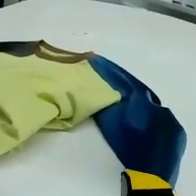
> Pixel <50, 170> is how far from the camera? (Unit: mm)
202
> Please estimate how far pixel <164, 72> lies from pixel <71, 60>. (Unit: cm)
21.5
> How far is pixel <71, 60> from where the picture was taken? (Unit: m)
0.390
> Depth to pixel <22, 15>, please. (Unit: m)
0.663
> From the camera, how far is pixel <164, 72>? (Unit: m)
0.428
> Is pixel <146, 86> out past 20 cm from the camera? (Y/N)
Y
